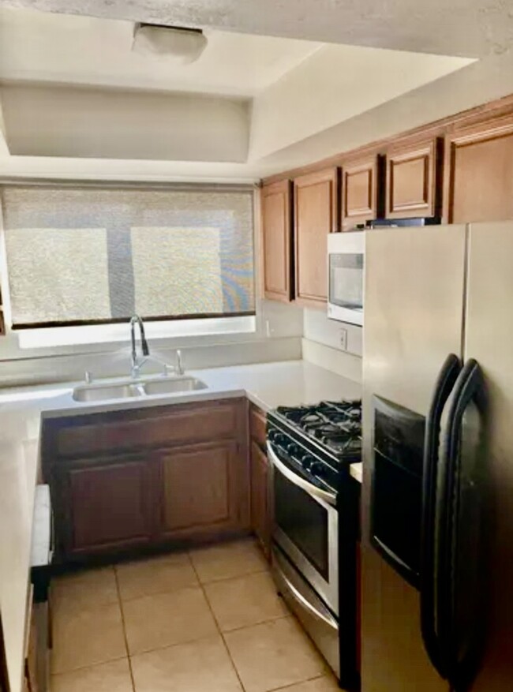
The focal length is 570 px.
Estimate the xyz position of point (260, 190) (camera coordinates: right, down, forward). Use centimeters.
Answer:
(2, -99, 365)

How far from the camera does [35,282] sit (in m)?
3.34

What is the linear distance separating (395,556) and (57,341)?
258 cm

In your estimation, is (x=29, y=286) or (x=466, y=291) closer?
(x=466, y=291)

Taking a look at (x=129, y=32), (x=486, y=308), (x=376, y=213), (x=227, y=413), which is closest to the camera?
(x=486, y=308)

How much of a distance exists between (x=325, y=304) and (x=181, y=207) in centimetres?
124

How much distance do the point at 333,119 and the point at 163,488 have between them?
6.69 ft

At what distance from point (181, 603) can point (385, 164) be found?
2.23 m

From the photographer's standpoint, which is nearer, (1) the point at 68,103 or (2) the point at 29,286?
(1) the point at 68,103

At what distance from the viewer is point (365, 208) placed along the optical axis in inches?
96.7

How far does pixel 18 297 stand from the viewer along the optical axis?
3.32 m

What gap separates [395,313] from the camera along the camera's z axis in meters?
1.51

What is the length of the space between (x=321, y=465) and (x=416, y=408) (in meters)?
0.83

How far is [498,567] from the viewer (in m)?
1.20

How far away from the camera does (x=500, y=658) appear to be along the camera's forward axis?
48.4 inches

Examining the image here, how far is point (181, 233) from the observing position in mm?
3594

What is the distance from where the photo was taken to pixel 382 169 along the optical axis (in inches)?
91.9

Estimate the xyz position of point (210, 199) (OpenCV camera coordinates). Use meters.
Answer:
(-0.29, -0.93, 3.63)

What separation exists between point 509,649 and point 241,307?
2.84m

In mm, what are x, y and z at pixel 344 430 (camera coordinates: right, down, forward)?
(360, 345, 2344)

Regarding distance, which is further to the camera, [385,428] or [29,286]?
[29,286]

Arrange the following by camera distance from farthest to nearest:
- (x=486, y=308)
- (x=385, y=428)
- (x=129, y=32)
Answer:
(x=129, y=32), (x=385, y=428), (x=486, y=308)

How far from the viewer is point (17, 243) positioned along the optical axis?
3281 millimetres
